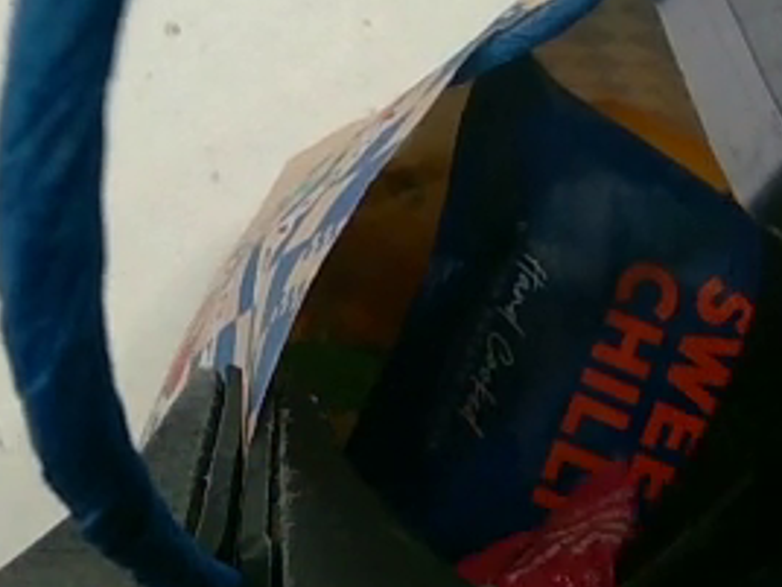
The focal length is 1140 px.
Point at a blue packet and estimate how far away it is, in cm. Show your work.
Position in the image: (564, 354)
Edge pixels: (495, 542), (635, 136)
Apparent span = sqrt((635 - 495)^2 + (542 - 136)^2) = 429 px
Actual span: about 9.1 cm
Depth = focal length * actual span / apparent span = 1140 * 9.1 / 429 = 24.2 cm
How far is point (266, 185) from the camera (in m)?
0.50
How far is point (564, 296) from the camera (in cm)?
24.0
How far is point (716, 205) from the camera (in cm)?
23.7
